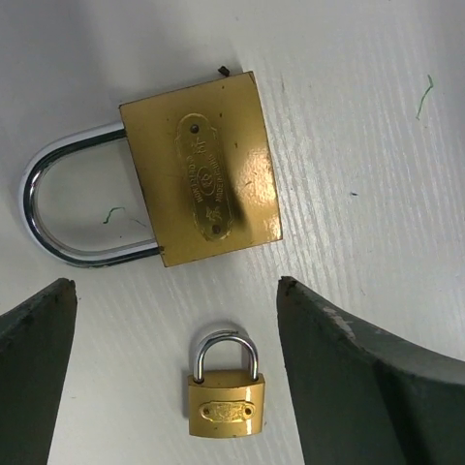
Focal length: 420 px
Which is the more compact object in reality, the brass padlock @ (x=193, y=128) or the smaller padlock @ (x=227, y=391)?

the smaller padlock

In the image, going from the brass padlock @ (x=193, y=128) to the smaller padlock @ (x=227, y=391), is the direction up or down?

down

